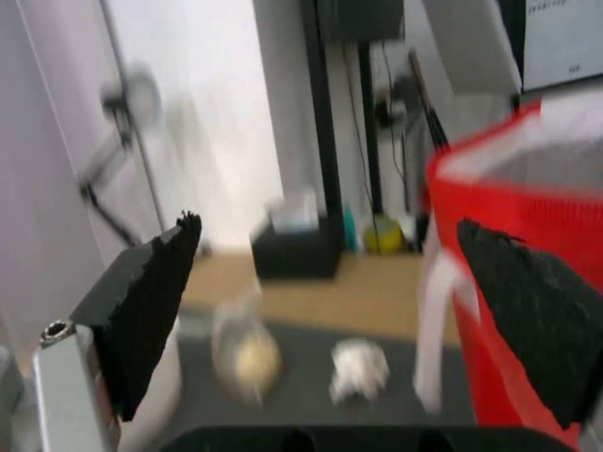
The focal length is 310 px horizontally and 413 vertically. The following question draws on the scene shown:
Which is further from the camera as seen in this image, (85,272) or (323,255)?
(85,272)

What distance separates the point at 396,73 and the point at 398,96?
0.28m

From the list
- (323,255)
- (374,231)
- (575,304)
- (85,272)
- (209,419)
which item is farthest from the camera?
(85,272)

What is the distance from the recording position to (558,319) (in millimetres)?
76

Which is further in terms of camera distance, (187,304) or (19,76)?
(19,76)

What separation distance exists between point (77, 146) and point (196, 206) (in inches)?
21.79

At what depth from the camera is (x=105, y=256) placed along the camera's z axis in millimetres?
1277

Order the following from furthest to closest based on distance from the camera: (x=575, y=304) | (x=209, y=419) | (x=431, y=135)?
(x=431, y=135)
(x=209, y=419)
(x=575, y=304)

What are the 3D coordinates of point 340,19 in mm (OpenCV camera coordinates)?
(111, -452, 885)

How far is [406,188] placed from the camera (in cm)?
188.4

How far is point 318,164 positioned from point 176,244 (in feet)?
3.05

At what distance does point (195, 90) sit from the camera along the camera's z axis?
89.2 cm

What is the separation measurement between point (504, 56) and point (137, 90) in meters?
1.43

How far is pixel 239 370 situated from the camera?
475 mm

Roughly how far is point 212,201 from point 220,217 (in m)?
0.05

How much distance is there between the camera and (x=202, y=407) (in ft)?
1.57

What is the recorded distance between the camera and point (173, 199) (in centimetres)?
106.4

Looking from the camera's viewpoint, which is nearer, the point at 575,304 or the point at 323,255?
the point at 575,304

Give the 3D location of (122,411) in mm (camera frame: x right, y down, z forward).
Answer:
(-46, 36, 78)

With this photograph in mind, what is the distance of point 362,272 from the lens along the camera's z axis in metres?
0.71

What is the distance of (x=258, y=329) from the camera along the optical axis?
49.5 centimetres

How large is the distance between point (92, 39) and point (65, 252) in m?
0.60

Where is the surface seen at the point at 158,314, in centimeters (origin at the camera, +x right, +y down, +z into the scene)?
(-4.4, 2.0, 9.2)
